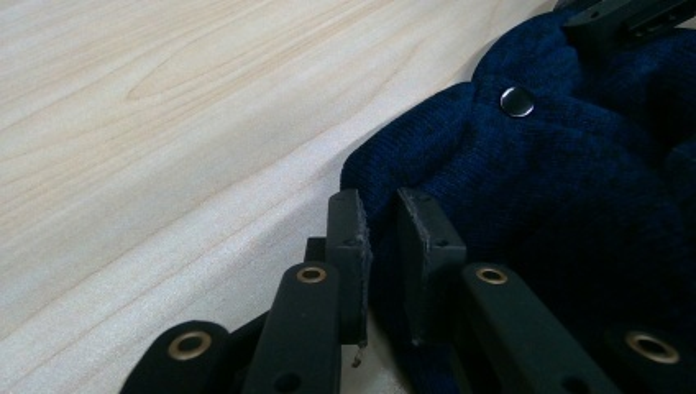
Input: With respect to the picture, does the blue knit head down or up to reach the metal snap?
Output: up
Input: Is the metal snap narrow enough to grasp if the fingers open to 2.8 cm? Write 1 for yes and 0 for no.
Output: 1
Input: Left or right: in which direction does the blue knit need to move to be horizontally centred, with the camera kept still?
Output: left
